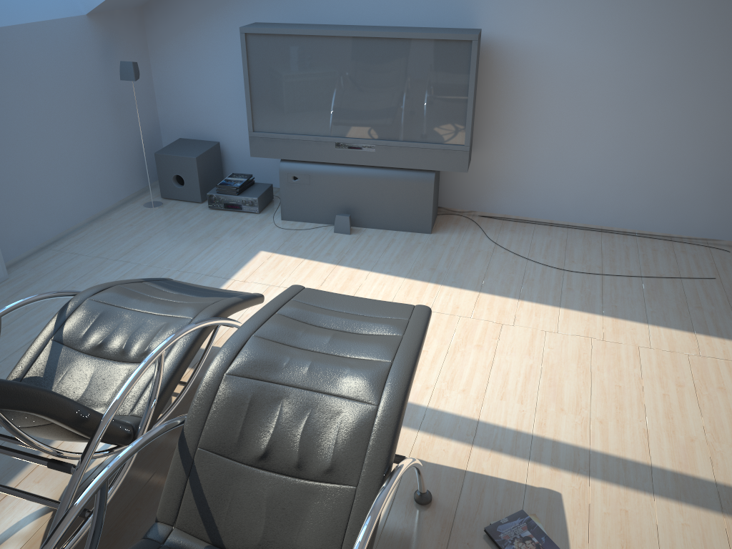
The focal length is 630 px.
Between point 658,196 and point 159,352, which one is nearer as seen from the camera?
point 159,352

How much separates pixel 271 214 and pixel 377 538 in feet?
10.8

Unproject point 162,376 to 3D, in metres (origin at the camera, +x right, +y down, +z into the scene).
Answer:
(-0.76, 0.38, 2.36)

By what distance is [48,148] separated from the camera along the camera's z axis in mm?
4544

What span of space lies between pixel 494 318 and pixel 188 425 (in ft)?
7.11

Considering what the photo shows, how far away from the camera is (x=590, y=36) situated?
4.35 meters

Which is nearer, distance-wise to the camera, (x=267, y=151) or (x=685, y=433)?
(x=685, y=433)

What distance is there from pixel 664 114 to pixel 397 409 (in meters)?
3.48

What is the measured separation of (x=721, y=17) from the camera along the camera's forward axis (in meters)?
4.07

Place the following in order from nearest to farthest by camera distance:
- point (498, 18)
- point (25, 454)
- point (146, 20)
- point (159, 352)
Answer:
point (25, 454) → point (159, 352) → point (498, 18) → point (146, 20)

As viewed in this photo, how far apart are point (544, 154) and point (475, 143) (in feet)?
1.74

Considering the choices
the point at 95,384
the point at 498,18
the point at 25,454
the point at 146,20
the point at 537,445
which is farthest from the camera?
the point at 146,20

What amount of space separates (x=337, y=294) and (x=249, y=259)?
1957 millimetres

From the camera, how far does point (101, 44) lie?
4.90 metres

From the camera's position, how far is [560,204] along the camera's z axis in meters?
4.93

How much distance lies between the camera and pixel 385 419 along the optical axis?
2.00 meters

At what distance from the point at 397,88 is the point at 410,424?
2.52 meters

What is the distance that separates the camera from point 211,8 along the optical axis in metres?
5.09

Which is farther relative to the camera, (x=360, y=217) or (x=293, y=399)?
(x=360, y=217)

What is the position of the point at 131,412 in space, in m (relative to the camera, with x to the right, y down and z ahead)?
(-0.90, 0.53, 2.42)

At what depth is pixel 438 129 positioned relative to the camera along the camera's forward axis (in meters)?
4.54

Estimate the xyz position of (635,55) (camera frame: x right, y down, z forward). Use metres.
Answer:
(1.84, -1.49, 4.31)

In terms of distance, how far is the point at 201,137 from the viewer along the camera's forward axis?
566 centimetres
